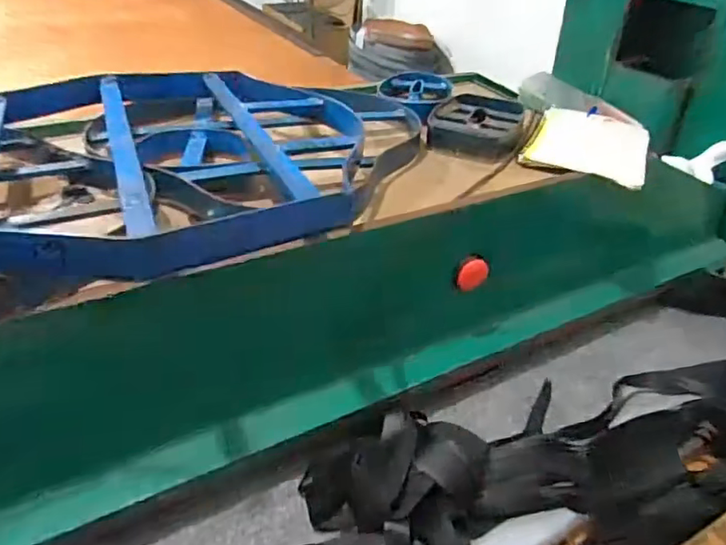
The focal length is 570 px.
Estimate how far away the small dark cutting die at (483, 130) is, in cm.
75.2
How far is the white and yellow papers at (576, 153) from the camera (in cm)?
74.4
